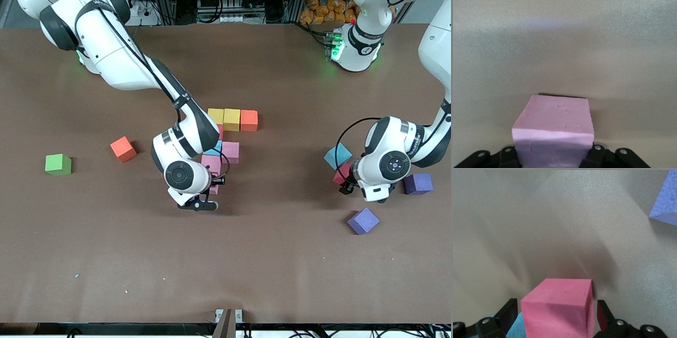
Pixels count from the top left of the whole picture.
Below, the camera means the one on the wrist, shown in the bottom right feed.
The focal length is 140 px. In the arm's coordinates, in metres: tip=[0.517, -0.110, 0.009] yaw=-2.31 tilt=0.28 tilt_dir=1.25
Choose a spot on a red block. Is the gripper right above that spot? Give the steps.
Red block: at (557, 309)
Where the gripper would land: (557, 306)
Offset right in the image ~ 0.015 m
Offset up in the image ~ 0.026 m (measured in the arm's xy plane; from this camera angle, the point appears below the landing spot)
Image right, in the arm's axes = (cos(yaw), sin(yaw)) = (cos(-2.31), sin(-2.31)) = (-0.674, -0.739)
Image up, in the arm's axes = (-sin(yaw), cos(yaw)) = (0.739, -0.674)
Move = offset right * image right + offset up * image up = 0.015 * (-0.674, -0.739) + 0.026 * (0.739, -0.674) = (0.009, -0.029) m
Goal = tip + move = (0.517, -0.110) + (0.009, -0.029) = (0.526, -0.139) m
Length of the move = sqrt(0.009**2 + (-0.029)**2) = 0.030 m
Lined up (within 0.02 m)? 0.030 >= 0.02, so no
